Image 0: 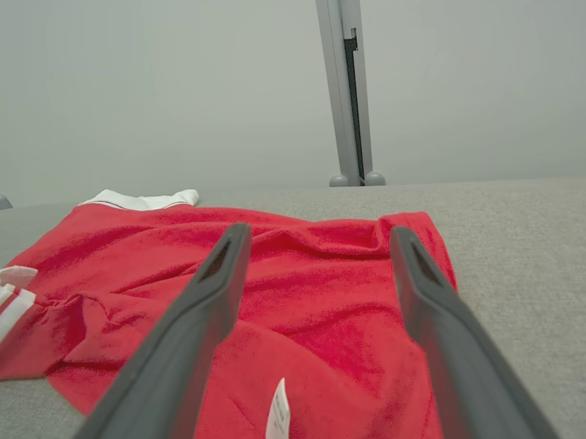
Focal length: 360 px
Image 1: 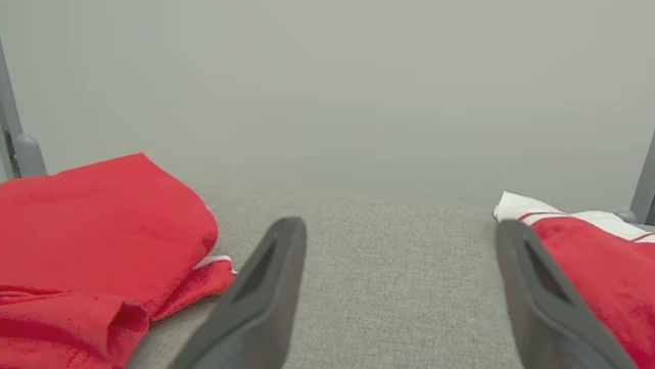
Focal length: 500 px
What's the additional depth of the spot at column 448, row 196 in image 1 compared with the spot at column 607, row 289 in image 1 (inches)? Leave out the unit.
19.0
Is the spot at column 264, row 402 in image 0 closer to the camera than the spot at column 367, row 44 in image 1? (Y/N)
Y
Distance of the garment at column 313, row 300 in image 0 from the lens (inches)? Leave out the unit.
8.4
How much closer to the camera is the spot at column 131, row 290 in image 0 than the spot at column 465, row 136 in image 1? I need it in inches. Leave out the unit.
16.8
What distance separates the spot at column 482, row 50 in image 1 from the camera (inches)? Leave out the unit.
24.7
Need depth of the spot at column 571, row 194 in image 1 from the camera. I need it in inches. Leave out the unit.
26.3
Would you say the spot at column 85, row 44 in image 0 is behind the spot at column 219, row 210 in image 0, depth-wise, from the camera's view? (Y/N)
Y
